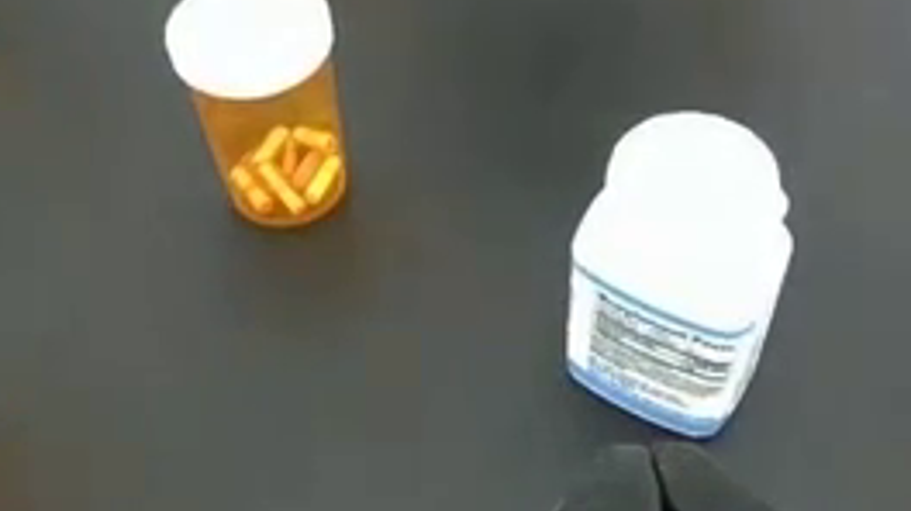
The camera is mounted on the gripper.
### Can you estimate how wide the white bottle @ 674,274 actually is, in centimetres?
around 5.1 centimetres

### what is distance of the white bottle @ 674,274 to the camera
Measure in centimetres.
around 26.1 centimetres

